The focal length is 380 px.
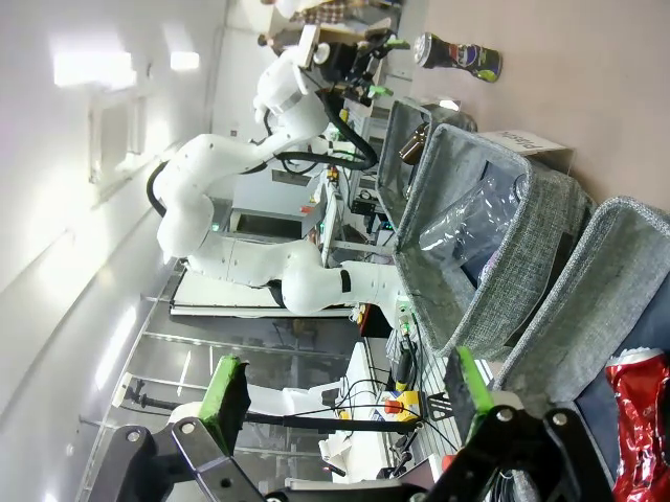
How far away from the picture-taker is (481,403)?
0.327ft

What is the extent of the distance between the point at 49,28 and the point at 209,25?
285.2cm

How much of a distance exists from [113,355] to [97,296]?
0.627m

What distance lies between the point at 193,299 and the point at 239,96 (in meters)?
2.861

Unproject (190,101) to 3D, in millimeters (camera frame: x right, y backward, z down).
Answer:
(-1667, -3892, -1788)

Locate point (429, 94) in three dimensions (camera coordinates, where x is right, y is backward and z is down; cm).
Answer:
(21.6, -79.7, -37.3)

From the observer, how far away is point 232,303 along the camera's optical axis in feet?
11.726

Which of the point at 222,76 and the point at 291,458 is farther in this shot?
the point at 222,76

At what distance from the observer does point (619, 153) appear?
0.281 m

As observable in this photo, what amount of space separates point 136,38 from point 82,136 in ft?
3.418

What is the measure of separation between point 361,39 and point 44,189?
216.0 cm

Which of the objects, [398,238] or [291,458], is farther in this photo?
[291,458]

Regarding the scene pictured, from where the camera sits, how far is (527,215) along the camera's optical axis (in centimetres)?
30.0

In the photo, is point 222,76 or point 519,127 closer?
point 519,127

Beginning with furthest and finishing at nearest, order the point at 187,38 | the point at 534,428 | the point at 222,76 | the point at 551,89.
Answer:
the point at 222,76
the point at 187,38
the point at 551,89
the point at 534,428

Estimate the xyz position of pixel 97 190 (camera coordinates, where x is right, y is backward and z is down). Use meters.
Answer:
(-1.789, -2.447, -0.505)

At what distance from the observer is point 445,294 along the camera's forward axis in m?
0.521

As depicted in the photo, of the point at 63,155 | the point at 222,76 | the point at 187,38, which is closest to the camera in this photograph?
the point at 63,155

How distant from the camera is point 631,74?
0.253m

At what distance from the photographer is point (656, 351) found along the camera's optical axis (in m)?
0.202

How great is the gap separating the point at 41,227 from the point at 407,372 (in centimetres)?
220.8

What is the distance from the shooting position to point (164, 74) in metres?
3.144

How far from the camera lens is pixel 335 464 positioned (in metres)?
1.167
